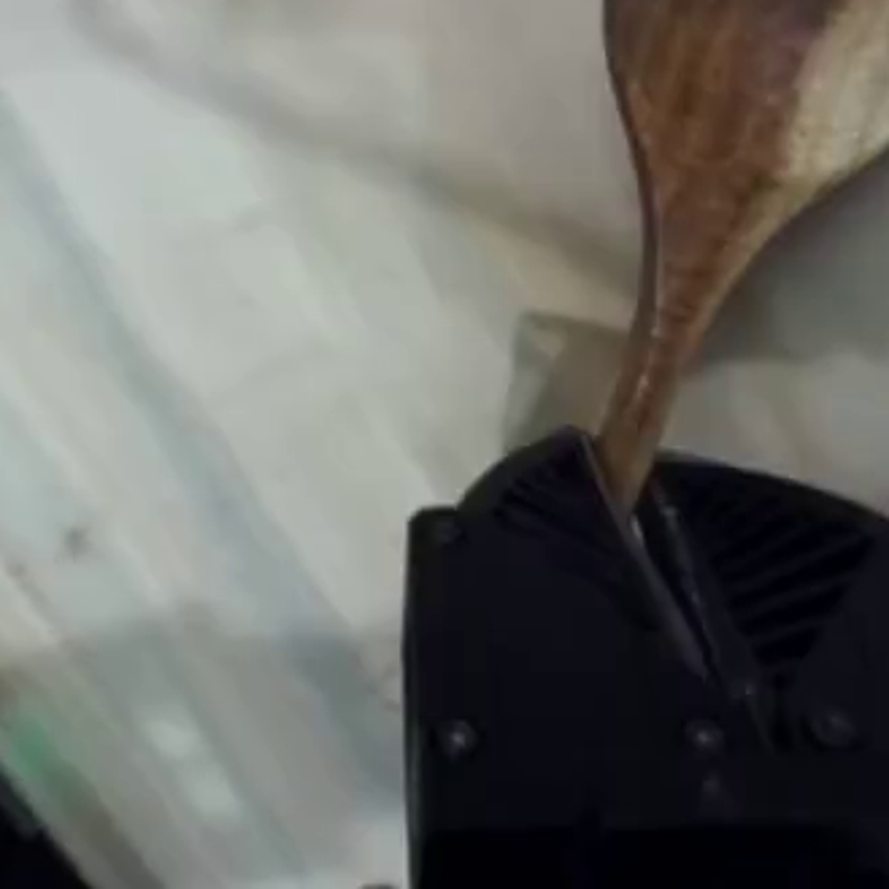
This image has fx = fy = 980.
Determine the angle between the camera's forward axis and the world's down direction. 27 degrees
